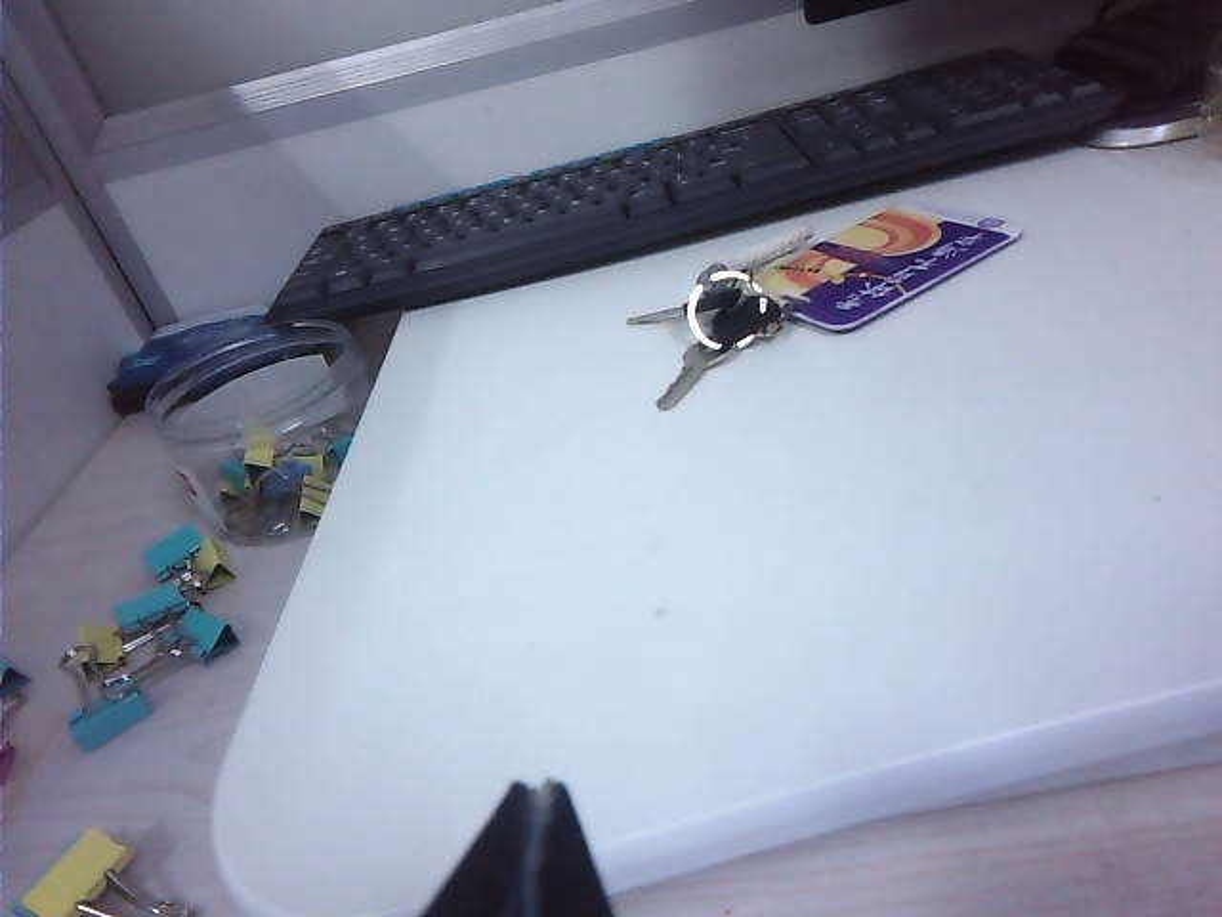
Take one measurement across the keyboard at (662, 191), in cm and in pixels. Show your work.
Real span ≈ 42.4 cm
Edges: (281, 288), (1092, 83)
Span in pixels = √((1092 - 281)² + (288 - 83)²) = 837 px
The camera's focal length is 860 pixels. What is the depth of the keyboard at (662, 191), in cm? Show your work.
Distance = focal length × real span / span in pixels = 860 × 42.4 / 837 = 43.6 cm
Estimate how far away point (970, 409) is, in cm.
28.2
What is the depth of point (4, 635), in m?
0.388
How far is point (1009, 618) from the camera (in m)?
0.212
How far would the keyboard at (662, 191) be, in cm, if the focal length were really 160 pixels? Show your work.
Distance = focal length × real span / span in pixels = 160 × 42.4 / 837 = 8.1 cm
